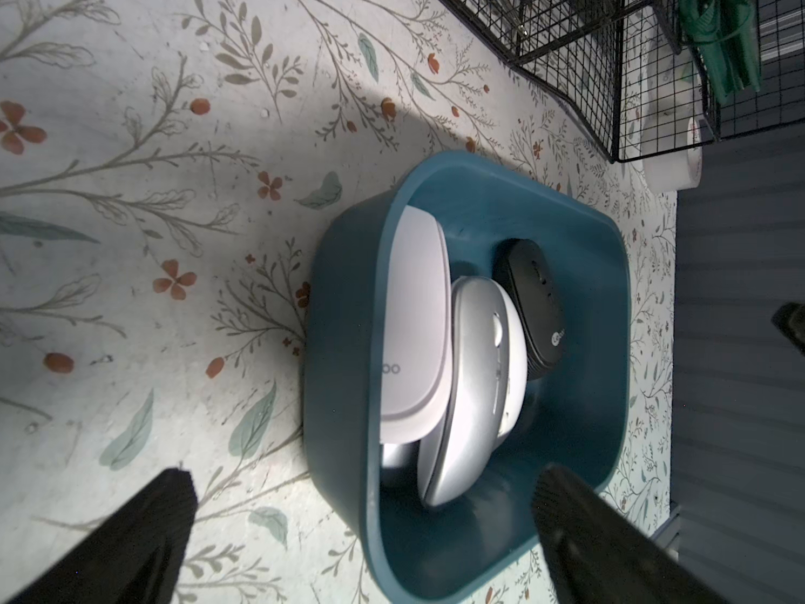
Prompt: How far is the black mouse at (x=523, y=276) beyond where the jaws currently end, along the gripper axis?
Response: 16.6cm

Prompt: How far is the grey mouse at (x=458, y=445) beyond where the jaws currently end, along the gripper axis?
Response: 5.4cm

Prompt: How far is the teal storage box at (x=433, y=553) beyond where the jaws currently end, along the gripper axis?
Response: 2.7cm

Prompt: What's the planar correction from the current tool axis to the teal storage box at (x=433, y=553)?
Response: 3.2cm to the right, then 8.1cm down

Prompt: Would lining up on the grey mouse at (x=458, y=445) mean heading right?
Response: yes

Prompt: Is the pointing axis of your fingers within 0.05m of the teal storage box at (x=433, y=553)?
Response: no

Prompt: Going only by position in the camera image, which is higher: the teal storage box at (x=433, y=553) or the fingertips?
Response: the fingertips

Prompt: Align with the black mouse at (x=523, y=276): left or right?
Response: right

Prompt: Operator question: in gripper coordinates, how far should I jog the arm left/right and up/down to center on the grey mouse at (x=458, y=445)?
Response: 4.6cm to the right, then 5.0cm down

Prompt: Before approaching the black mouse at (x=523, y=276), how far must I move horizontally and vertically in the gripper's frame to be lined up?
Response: 11.6cm to the right, then 2.5cm down

